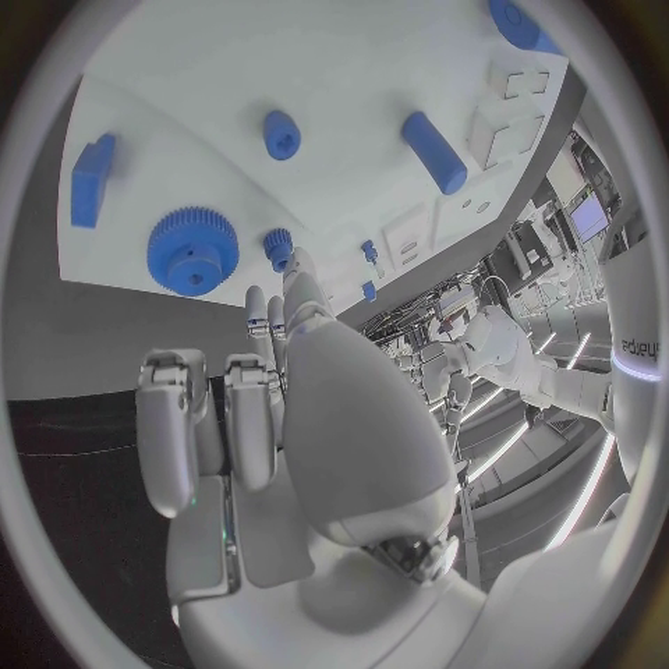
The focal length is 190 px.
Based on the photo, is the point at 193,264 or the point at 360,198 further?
the point at 360,198

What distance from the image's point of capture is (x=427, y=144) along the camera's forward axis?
65mm

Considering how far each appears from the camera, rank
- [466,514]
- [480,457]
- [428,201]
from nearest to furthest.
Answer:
[428,201] < [466,514] < [480,457]

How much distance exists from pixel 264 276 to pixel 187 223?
0.092 m

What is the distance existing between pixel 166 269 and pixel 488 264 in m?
0.791

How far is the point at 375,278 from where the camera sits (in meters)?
0.291

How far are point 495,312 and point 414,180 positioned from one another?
26.8cm

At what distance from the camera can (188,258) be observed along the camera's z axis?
8.5cm

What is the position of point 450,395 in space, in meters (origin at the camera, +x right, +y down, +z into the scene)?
(0.214, 0.085, 0.282)

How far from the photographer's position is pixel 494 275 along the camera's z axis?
1.598 feet

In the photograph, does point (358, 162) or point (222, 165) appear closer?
point (222, 165)

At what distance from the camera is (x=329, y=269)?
0.211 m

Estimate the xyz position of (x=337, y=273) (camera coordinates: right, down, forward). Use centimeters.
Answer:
(1.1, -6.0, 22.7)

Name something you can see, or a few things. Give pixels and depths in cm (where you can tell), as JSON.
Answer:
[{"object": "board", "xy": [209, 85]}, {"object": "gear", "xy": [193, 250], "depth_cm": 8.6}]

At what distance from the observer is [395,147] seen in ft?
0.274

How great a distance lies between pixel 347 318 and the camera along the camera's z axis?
44.9 cm

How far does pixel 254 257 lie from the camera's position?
139mm

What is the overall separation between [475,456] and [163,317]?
15.804 feet
